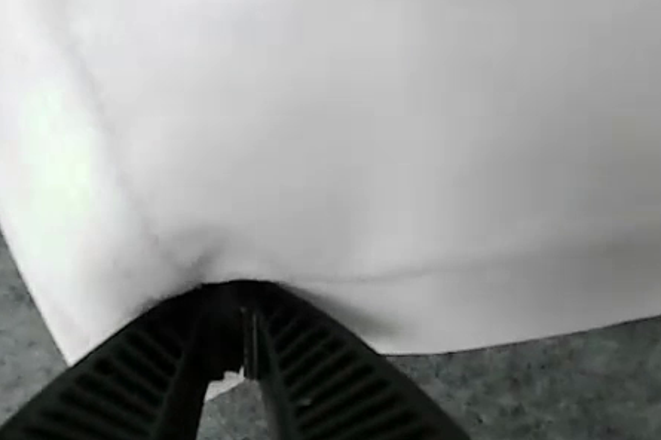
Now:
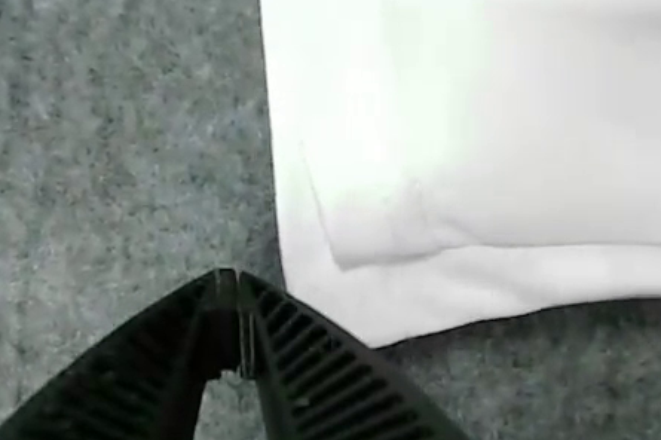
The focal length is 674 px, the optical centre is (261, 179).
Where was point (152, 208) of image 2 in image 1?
out of view
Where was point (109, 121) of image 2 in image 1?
out of view
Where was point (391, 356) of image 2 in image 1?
hidden
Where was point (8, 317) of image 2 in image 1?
out of view
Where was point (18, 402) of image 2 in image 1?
out of view
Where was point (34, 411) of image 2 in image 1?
on the gripper
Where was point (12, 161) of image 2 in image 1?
out of view
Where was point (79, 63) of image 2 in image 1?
out of view
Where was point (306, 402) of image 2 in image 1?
on the gripper
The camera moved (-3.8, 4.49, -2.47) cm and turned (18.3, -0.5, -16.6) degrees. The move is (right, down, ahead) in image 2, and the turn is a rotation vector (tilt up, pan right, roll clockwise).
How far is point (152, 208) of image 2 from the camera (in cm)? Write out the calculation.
Match in image 1: out of view, so can't triangulate
Depth ≈ 13.6 cm
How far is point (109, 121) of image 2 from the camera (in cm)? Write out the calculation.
Match in image 1: out of view, so can't triangulate
Depth ≈ 13.7 cm
